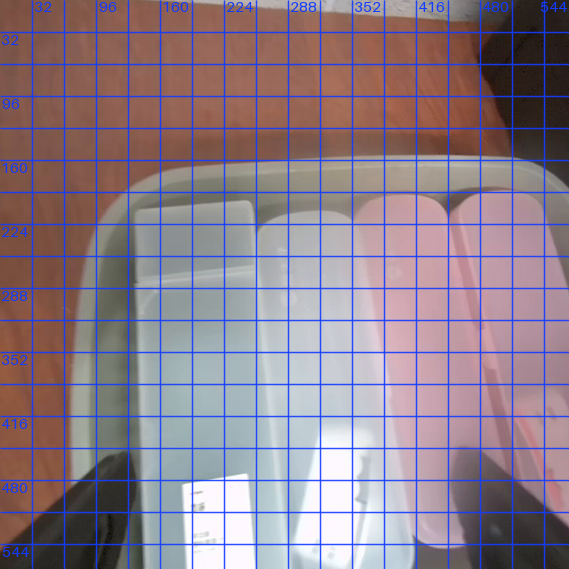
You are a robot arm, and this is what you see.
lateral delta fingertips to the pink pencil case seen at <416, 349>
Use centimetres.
right: 8.1 cm
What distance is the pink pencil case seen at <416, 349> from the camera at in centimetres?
24.2 cm
